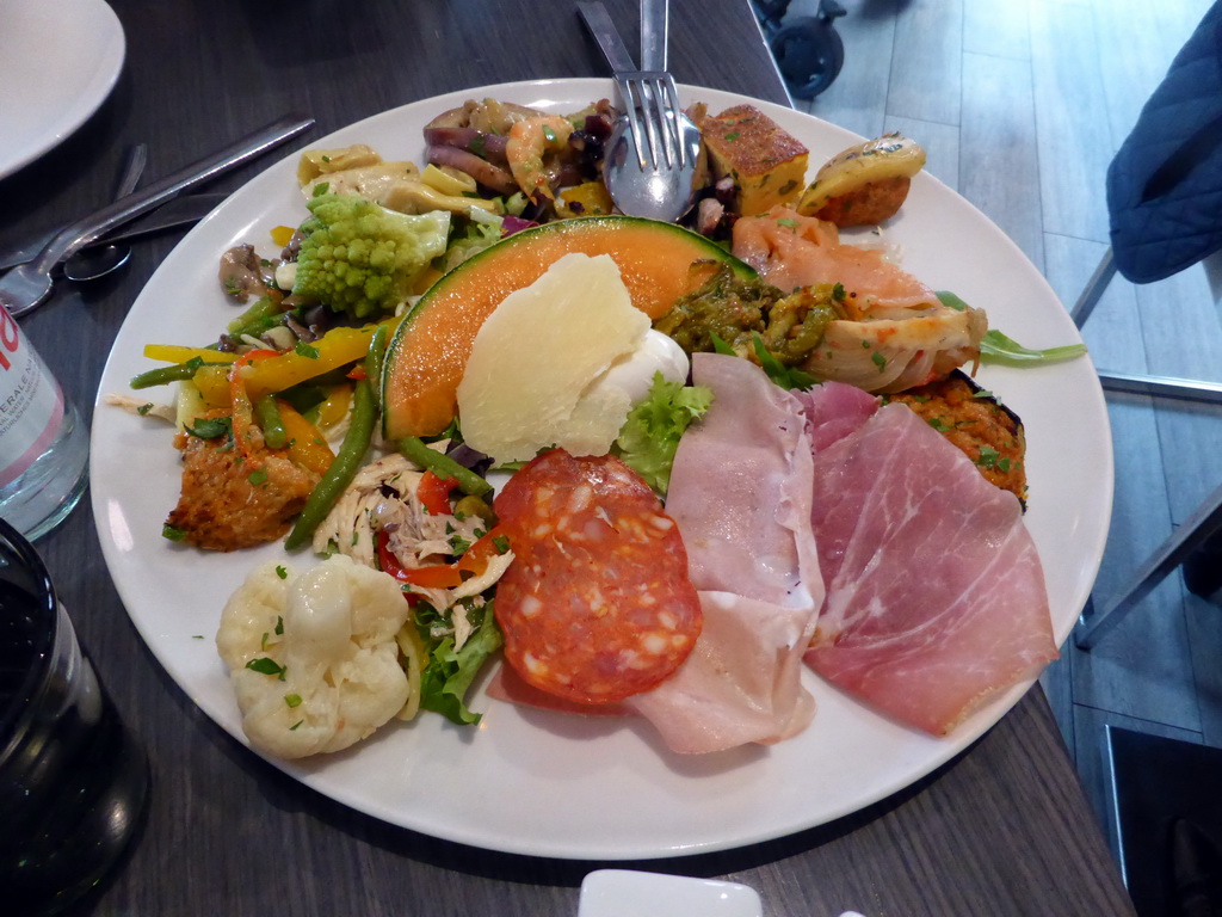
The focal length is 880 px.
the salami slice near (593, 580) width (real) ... 8.2 centimetres
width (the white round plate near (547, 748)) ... 30.2 centimetres
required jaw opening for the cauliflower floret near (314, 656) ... 5.9 centimetres
